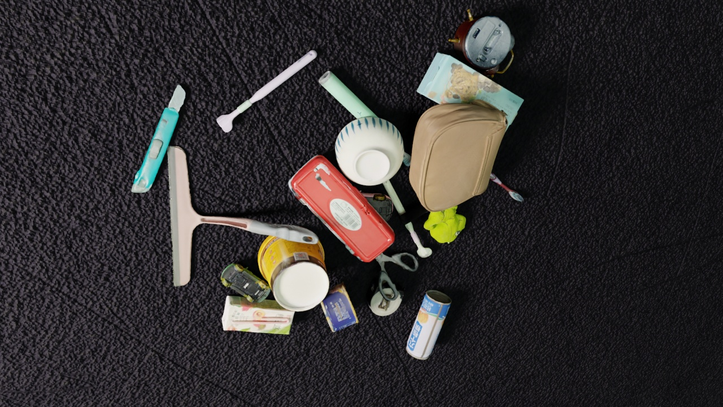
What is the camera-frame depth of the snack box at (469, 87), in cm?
88.8
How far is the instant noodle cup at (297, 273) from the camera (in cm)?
88.7
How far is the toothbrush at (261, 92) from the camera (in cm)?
81.0
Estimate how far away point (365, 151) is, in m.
0.823
